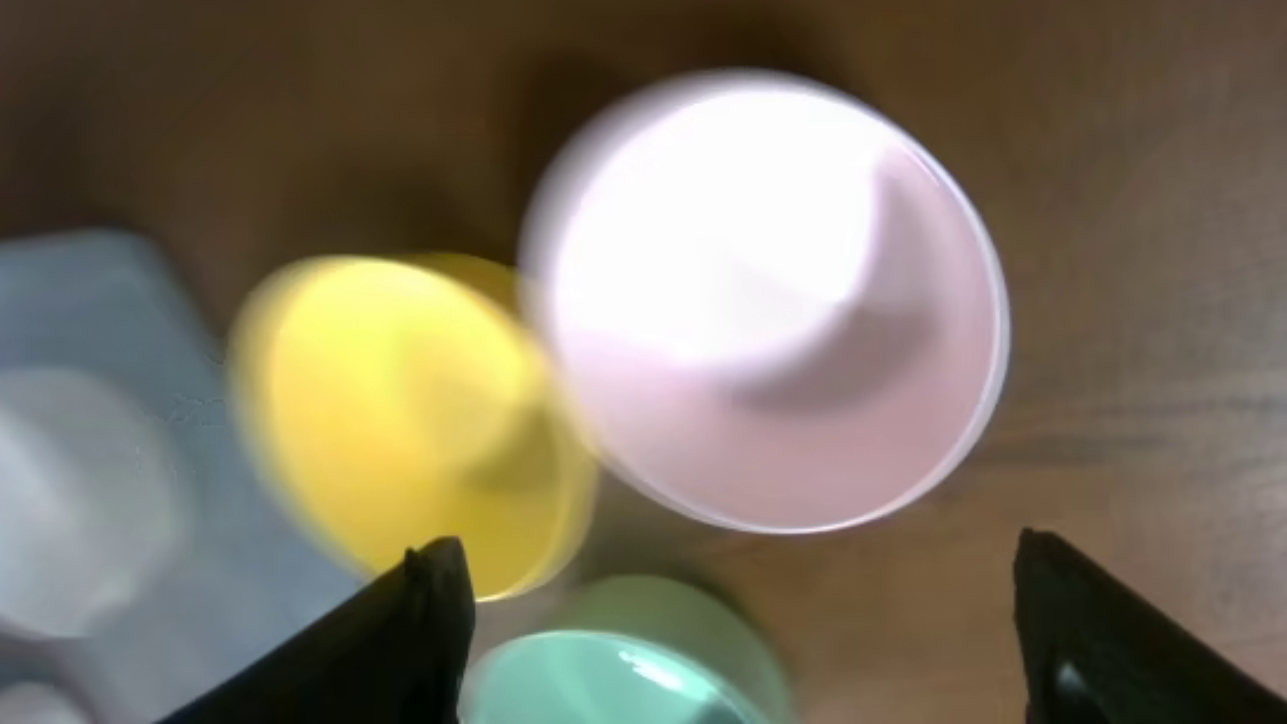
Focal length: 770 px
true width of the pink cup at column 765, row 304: 129 mm
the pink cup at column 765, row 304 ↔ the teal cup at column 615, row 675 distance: 181 mm
